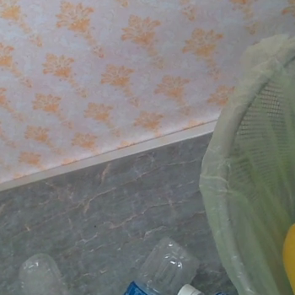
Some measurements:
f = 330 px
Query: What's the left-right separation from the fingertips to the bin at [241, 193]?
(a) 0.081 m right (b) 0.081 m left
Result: a
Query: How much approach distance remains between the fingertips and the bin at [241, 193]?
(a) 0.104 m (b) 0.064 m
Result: a
